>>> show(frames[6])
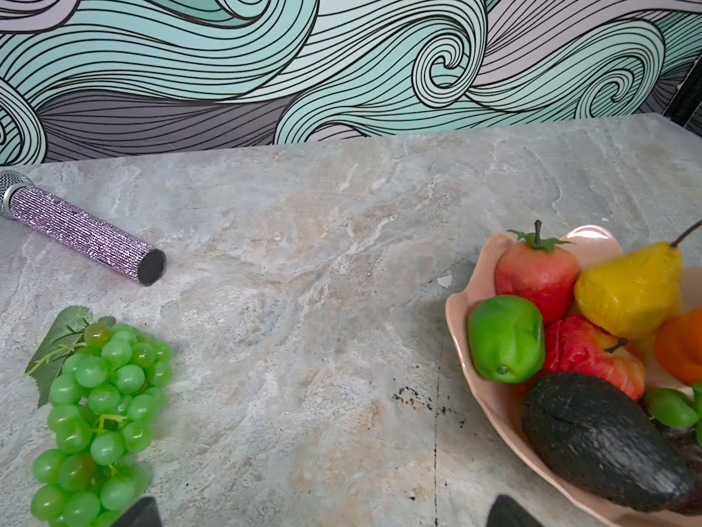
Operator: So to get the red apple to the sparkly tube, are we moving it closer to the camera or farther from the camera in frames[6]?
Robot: farther
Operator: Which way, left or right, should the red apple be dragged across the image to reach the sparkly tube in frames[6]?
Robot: left
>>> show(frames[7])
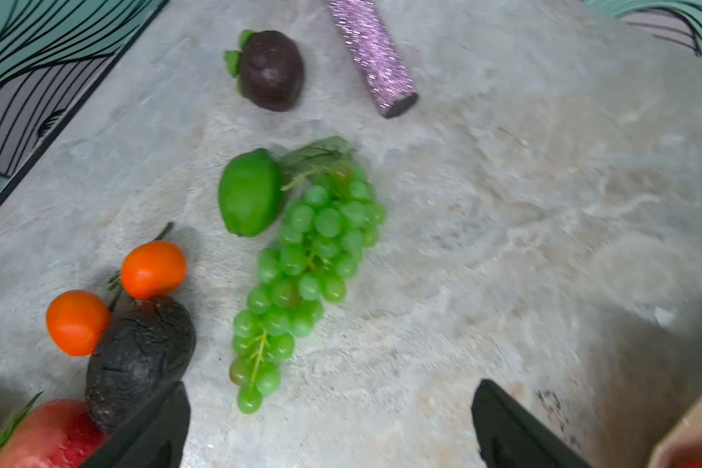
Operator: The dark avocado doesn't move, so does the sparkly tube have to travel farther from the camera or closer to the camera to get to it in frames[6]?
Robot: closer
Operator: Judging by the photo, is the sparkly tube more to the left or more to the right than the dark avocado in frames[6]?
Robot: left
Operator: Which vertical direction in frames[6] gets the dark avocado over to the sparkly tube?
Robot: up
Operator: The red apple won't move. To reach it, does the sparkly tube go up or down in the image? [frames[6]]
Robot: down
